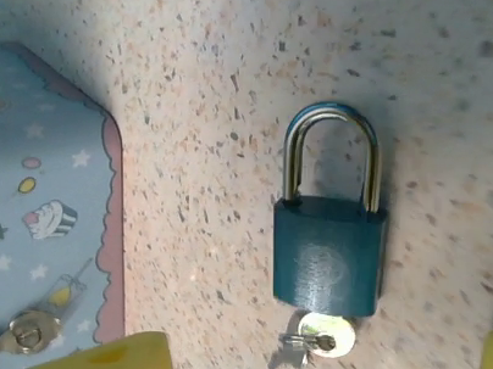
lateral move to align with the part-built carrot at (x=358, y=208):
Not in view.
padlock (x, y):
(x=330, y=269)
